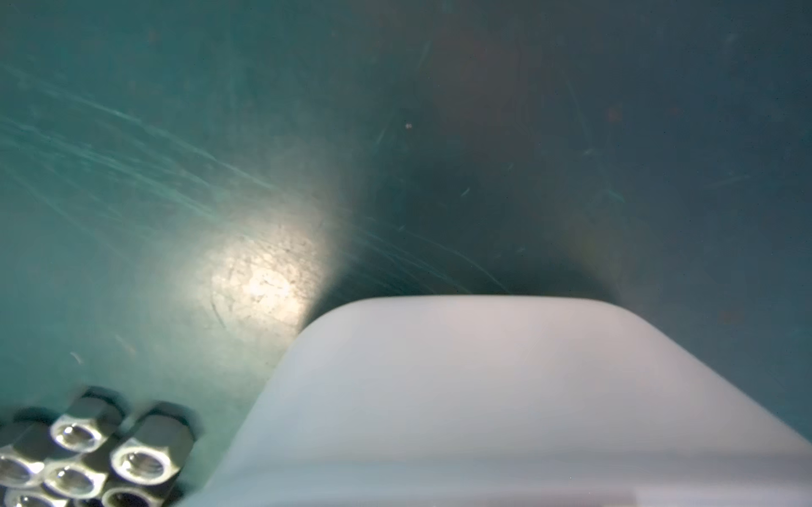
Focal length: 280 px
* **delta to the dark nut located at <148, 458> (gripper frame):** 11 centimeters to the left / 4 centimeters down / 1 centimeter forward.
